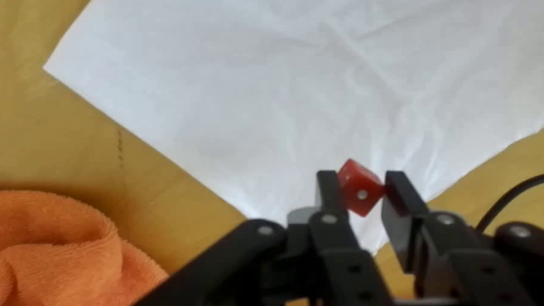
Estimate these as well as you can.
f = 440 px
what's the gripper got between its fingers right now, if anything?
a small red die

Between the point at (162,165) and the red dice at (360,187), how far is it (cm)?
11.7

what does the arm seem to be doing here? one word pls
Grasping

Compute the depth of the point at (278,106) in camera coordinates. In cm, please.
22.6

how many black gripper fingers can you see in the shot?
There are two black gripper fingers.

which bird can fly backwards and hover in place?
the hummingbird

